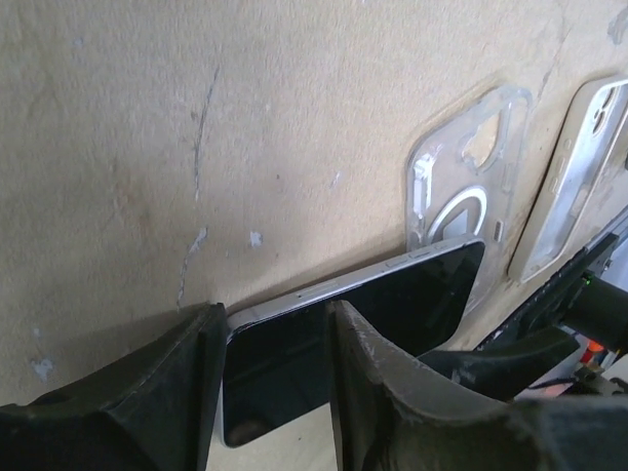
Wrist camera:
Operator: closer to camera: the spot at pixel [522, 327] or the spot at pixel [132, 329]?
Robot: spot at pixel [132, 329]
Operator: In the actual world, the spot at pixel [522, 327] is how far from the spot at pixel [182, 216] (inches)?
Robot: 16.1
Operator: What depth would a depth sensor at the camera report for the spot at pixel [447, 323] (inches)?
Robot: 9.7
